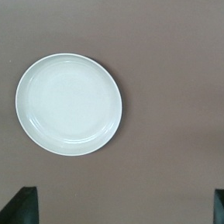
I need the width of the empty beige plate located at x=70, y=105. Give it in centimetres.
about 19.9 centimeters
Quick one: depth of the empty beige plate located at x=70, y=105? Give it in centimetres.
about 57.8 centimeters
